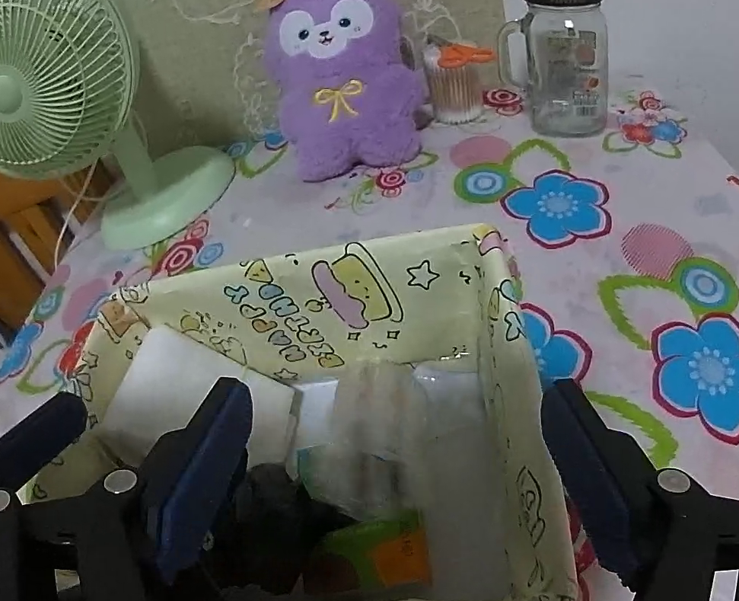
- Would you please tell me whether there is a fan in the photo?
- Yes, there is a fan in the photo.
- Verify: the point seen at (377, 549) has smaller depth from the camera than pixel (69, 413). Write 1 for yes and 0 for no.
- 0
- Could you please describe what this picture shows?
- A gripper's dark fingers are over an open, pale yellow patterned box holding assorted items, on a table with a floral cover where a green fan, a purple plush toy, a container of cotton swabs and a glass jar mug also stand.
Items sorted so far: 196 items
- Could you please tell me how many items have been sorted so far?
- So far, 196 items have been sorted.
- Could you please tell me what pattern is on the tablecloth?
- The tablecloth has a colourful pattern of flowers, circles and leaves.
